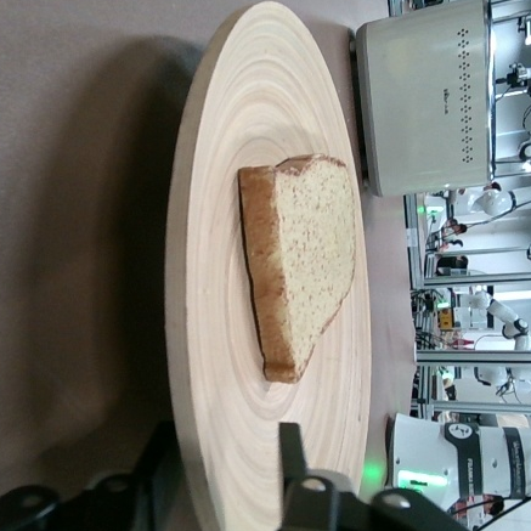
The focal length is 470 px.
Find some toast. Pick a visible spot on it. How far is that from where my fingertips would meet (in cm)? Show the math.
Where the fingertips would meet: at (228, 466), depth ≈ 16.4 cm
Toast: at (308, 253), depth ≈ 27.1 cm
Ahead = object depth - fingertip depth = 27.1 - 16.4 = 10.7 cm
Right of the fingertips ≈ 3.9 cm
Down from the fingertips ≈ -8.2 cm
Distance = √(ahead² + right² + down²) = √(10.7² + 3.9² + (-8.2)²) = 14.0 cm
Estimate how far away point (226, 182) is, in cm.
21.3
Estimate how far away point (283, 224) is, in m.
0.24
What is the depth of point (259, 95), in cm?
23.1
